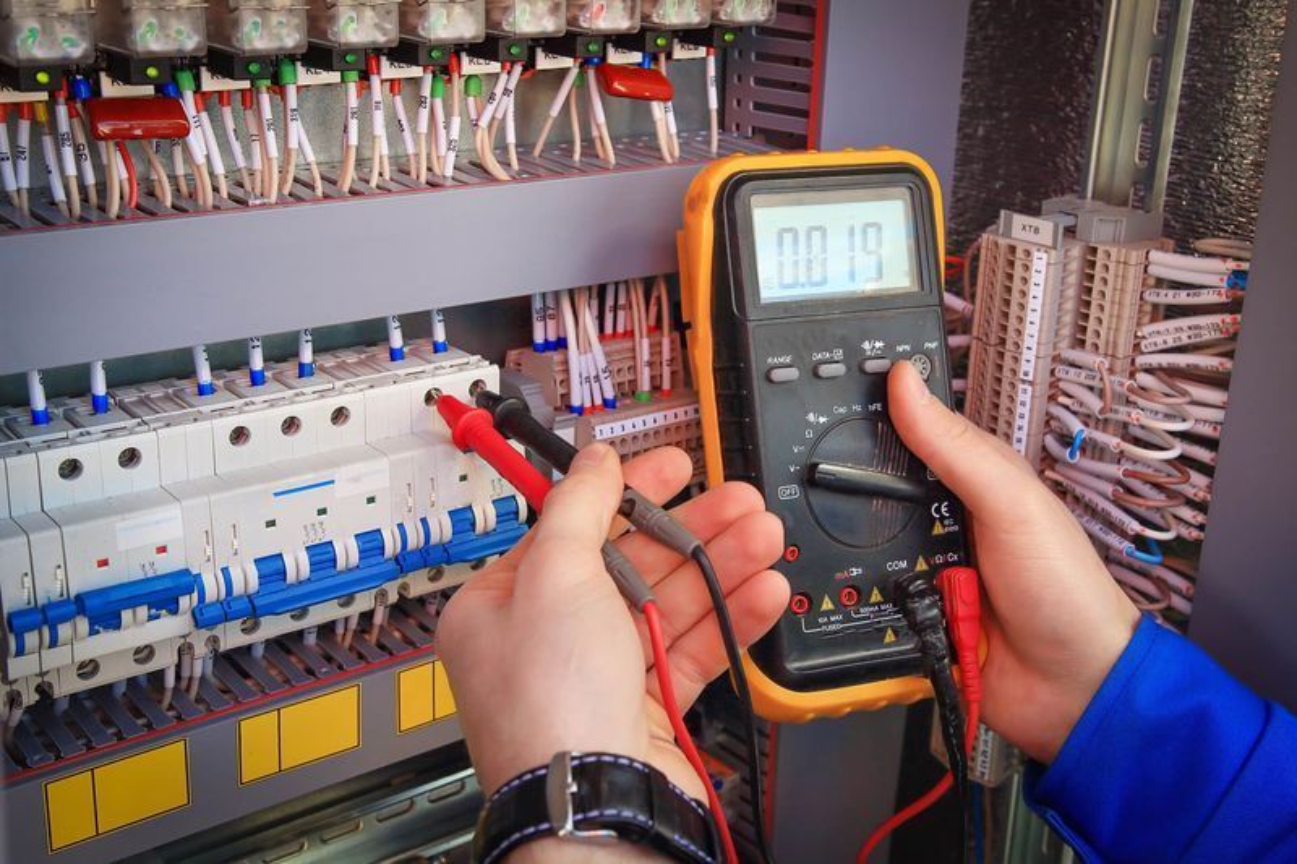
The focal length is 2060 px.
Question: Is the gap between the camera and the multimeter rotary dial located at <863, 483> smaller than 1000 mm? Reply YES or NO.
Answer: YES

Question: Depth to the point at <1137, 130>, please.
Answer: 801 mm

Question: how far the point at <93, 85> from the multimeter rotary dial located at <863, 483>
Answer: 280 mm

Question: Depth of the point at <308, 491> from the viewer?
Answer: 680 mm

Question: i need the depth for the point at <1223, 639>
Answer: 720 mm

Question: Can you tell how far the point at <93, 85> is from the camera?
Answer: 646 mm

